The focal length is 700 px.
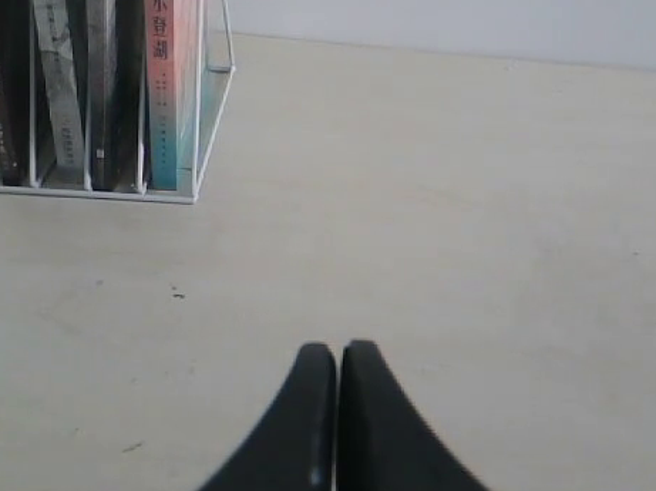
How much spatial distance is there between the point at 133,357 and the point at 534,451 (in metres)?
0.19

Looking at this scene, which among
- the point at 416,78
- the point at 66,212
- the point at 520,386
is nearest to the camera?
the point at 520,386

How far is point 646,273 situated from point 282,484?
15.45 inches

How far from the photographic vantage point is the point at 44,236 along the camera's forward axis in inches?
16.17

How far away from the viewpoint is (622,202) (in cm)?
47.6

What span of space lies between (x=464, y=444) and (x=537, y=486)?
0.111 feet

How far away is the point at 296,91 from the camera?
575mm

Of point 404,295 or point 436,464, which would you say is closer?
point 436,464

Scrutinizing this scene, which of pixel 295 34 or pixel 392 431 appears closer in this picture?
pixel 392 431

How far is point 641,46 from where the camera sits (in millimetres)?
636

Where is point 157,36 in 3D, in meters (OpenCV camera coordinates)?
(-0.095, -0.116, 0.387)

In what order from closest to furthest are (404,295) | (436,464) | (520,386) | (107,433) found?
(436,464) < (107,433) < (520,386) < (404,295)

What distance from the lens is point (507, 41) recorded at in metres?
0.65

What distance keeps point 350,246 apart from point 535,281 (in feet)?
0.36

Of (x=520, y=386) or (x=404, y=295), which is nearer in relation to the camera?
(x=520, y=386)

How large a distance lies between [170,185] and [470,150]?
221 millimetres

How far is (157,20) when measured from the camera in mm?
382

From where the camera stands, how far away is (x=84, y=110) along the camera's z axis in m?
0.43

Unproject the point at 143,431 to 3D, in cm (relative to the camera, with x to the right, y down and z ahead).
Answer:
(-8.0, 8.0, 31.3)

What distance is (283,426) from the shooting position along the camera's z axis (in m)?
0.09

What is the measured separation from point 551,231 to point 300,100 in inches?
9.09

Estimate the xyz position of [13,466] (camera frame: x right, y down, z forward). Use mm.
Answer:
(-128, 89, 297)

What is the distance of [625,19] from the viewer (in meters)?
0.62
